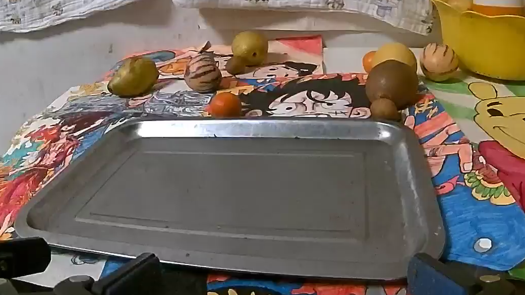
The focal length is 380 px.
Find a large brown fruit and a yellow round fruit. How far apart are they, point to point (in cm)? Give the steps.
Large brown fruit: pixel (391, 79), depth: about 38.6 cm
Yellow round fruit: pixel (388, 52), depth: about 43.9 cm
Gap across the image: about 4.9 cm
Depth gap = 43.9 - 38.6 = 5.3 cm
Total distance = sqrt(gap across the image^2 + depth gap^2) = sqrt(4.9^2 + 5.3^2) = 7.2 cm
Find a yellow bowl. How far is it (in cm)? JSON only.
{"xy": [507, 47], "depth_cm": 41.3}
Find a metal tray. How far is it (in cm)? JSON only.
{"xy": [304, 196], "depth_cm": 28.4}
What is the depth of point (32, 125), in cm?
41.8
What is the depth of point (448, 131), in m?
0.319
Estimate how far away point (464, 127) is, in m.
0.351
